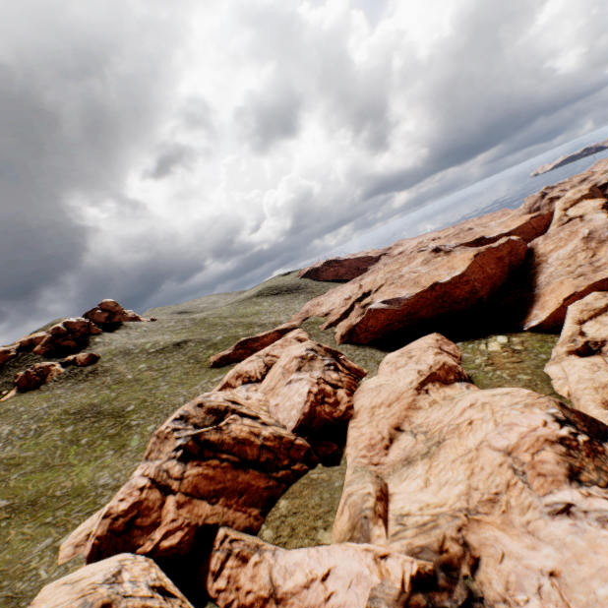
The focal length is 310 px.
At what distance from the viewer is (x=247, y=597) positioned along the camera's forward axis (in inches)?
718

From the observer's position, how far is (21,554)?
23808mm

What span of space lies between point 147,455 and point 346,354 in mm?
29707

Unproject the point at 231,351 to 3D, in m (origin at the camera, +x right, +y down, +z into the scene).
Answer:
(-12.52, 8.40, 54.56)

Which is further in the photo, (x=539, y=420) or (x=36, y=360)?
(x=36, y=360)

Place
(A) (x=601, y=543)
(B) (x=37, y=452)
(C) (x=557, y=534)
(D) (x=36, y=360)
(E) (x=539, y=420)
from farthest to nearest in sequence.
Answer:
(D) (x=36, y=360)
(B) (x=37, y=452)
(E) (x=539, y=420)
(C) (x=557, y=534)
(A) (x=601, y=543)

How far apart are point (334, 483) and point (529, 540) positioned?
13.4m

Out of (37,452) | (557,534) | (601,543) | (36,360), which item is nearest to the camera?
(601,543)

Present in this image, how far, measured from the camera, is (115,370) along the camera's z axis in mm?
55462

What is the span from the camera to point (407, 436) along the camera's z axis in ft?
88.3

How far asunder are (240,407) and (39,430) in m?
30.4

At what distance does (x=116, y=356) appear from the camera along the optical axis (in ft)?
196

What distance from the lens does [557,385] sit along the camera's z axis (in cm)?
3090

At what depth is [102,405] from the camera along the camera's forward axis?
44697mm

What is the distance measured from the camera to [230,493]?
23.8m

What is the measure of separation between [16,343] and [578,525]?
87538mm

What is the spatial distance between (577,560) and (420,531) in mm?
7082

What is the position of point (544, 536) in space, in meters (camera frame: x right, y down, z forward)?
(12.04, 11.68, 15.51)

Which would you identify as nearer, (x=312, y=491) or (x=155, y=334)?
(x=312, y=491)

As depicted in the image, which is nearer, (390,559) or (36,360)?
(390,559)

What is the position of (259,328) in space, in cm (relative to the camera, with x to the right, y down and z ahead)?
(-937, 522, 6603)

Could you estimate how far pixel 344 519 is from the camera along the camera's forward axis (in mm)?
20881

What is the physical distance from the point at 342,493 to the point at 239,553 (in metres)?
8.17
